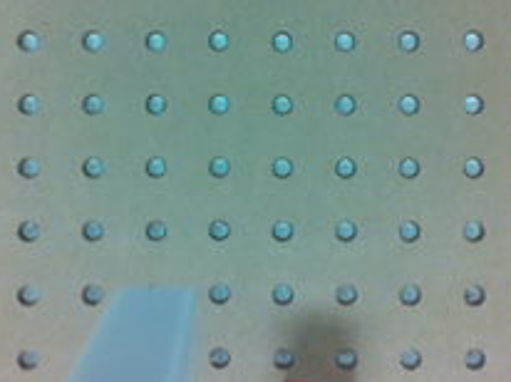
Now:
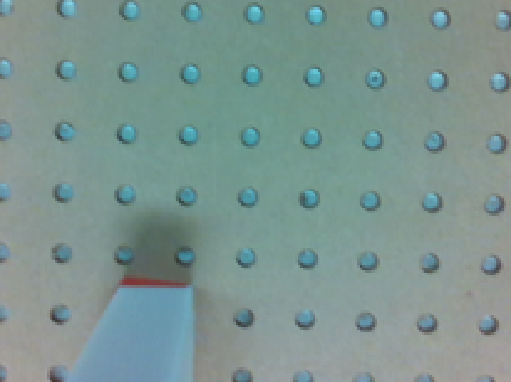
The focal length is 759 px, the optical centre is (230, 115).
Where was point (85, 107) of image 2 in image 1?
[239, 205]
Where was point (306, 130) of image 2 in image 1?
[467, 222]
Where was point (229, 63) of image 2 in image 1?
[385, 155]
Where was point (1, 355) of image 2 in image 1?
out of view
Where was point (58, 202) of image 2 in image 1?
[213, 304]
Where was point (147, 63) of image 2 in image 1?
[301, 158]
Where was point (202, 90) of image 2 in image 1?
[358, 184]
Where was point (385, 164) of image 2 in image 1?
out of view
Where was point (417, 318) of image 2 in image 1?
out of view
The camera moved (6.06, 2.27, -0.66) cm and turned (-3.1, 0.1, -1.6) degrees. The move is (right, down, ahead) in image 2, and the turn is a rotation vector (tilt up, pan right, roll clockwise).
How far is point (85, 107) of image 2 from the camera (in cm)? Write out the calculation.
Same point in image 1: (239, 205)
Lens distortion: small
Corrected for the turn = (239, 205) rotated by (3.1, -0.1, 1.6) degrees = (236, 164)
Shift in x = 236 − 85 = 151 px
Pixels from centre = 236 − 230 = 6 px
Depth = (focal length × move right − pixels from centre × move ahead) ÷ shift = (759 × 6.06 − 6 × (-0.66)) ÷ 151 = (4599.54 − (-3.96)) ÷ 151 = 4603.5 ÷ 151 = 30.5 cm
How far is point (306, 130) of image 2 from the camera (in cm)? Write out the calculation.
Same point in image 1: (467, 222)
Lens distortion: small
Corrected for the turn = (467, 222) rotated by (3.1, -0.1, 1.6) degrees = (462, 187)
Shift in x = 462 − 306 = 156 px
Pixels from centre = 462 − 230 = 232 px
Depth = (focal length × move right − pixels from centre × move ahead) ÷ shift = (759 × 6.06 − 232 × (-0.66)) ÷ 156 = (4599.54 − (-153.12)) ÷ 156 = 4752.66 ÷ 156 = 30.5 cm
